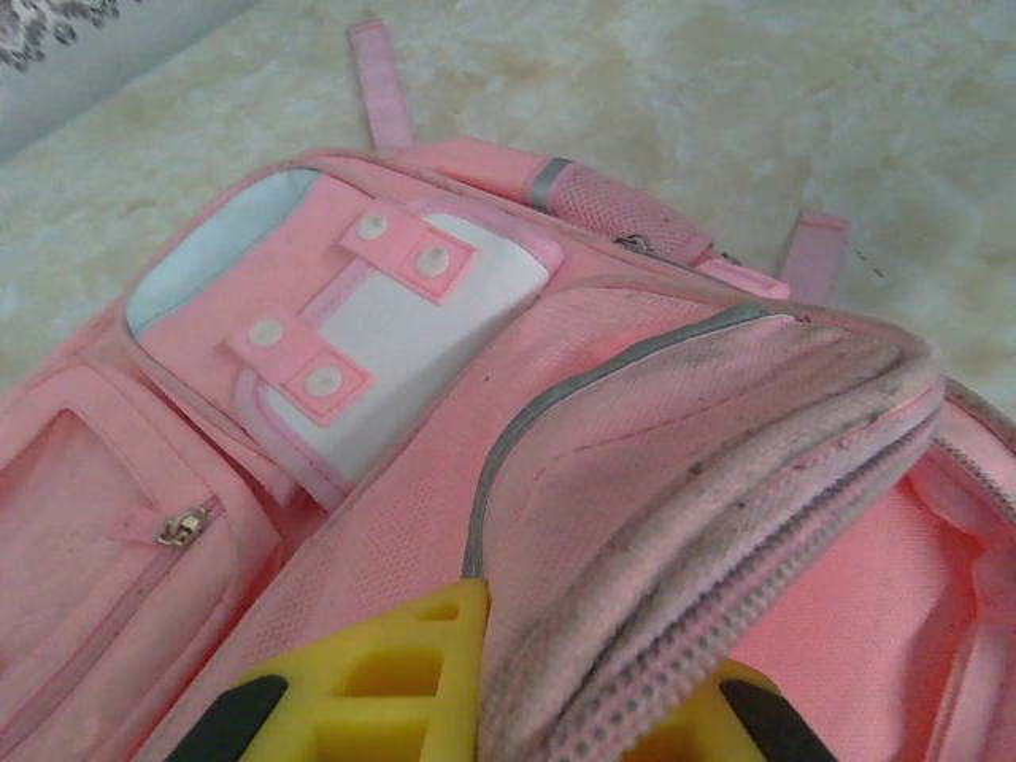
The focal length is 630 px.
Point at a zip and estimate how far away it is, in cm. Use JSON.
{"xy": [178, 532], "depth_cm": 21.2}
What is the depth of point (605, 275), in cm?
21.9
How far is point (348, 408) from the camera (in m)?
0.221
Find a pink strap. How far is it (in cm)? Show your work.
Position in the image: (810, 270)
Edge pixels: (790, 249), (839, 266)
Size in pixels = √((839 - 790)² + (266 - 249)²) = 52 px
True size ≈ 2.8 cm
Depth = focal length × true size / size in pixels = 630 × 2.8 / 52 = 33.9 cm
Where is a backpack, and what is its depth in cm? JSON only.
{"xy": [410, 377], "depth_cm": 21.2}
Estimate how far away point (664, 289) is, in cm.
19.8
